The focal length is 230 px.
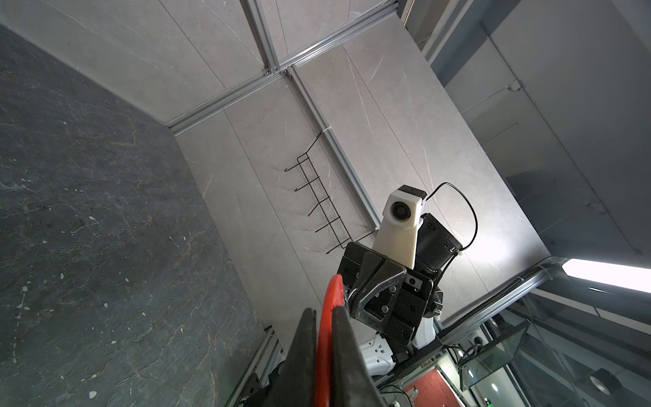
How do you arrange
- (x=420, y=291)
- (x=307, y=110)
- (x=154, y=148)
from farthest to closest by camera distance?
(x=307, y=110)
(x=154, y=148)
(x=420, y=291)

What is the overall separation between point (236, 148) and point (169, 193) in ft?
0.990

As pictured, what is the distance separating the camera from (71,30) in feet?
1.472

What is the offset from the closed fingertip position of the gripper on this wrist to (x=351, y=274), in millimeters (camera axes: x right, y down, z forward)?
(32, 40, 177)

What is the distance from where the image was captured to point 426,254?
0.304 m

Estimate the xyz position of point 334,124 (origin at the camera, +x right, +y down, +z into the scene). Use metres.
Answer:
(0.035, -0.238, 0.845)

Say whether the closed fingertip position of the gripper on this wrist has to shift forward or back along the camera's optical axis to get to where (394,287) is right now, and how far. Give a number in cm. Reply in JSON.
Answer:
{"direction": "forward", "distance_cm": 13.7}

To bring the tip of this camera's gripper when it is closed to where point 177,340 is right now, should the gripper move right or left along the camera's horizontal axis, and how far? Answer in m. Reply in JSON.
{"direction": "left", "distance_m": 0.253}

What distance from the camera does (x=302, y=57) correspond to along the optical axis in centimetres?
85.9

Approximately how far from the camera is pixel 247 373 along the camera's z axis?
1.703 feet

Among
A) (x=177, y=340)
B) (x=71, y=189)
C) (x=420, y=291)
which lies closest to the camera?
(x=420, y=291)

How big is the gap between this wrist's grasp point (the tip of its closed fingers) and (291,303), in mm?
743

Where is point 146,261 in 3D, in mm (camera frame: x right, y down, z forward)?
(-324, 117, 412)

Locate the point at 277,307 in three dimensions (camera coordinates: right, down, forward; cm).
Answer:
(-15.9, 35.8, 76.5)

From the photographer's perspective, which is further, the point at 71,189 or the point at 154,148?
the point at 154,148

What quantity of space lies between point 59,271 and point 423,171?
0.885 meters

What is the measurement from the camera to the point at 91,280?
31.1cm

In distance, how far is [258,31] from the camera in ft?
2.155

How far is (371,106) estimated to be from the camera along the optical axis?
85.2 cm

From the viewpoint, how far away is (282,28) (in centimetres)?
72.4

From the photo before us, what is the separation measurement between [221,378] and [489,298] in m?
0.800

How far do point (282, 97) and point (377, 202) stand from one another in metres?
0.506

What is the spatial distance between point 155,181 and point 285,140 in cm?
41.9

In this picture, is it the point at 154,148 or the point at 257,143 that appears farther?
the point at 257,143

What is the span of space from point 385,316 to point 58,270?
1.298 ft

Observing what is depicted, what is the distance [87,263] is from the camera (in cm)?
31.8

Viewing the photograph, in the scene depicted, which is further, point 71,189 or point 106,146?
point 106,146
